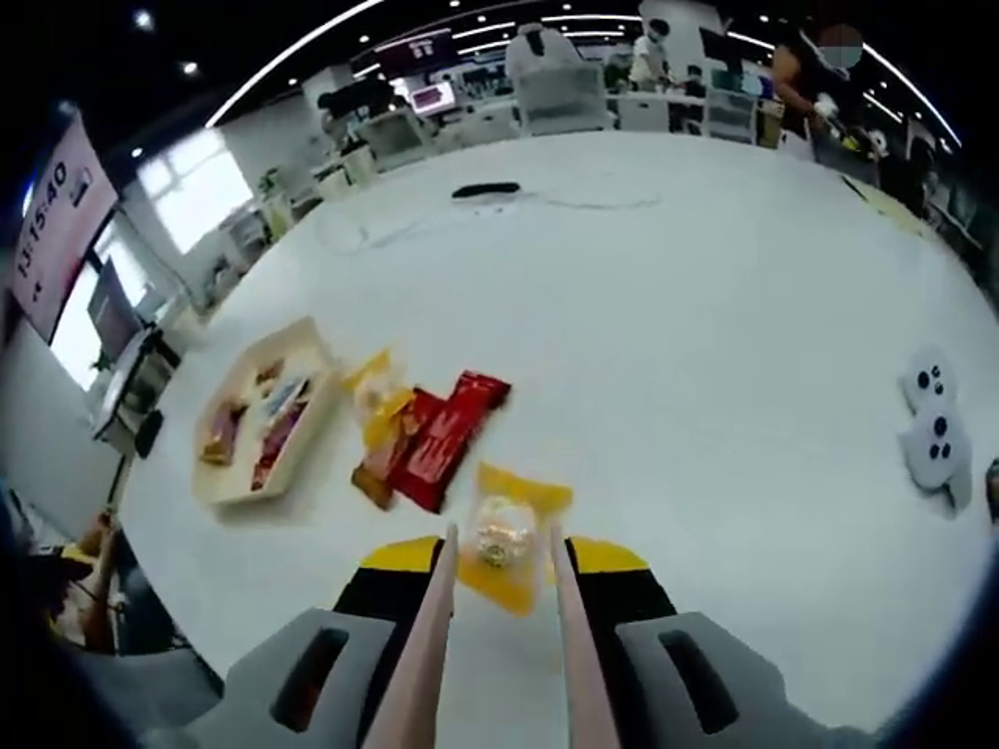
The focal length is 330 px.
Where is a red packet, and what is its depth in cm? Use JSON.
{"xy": [425, 476], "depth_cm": 18.4}
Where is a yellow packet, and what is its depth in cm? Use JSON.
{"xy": [519, 570], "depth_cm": 14.6}
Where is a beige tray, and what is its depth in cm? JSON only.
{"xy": [234, 482], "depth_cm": 22.2}
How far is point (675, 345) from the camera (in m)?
0.214
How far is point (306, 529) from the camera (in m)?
0.188
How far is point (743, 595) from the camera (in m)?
0.111
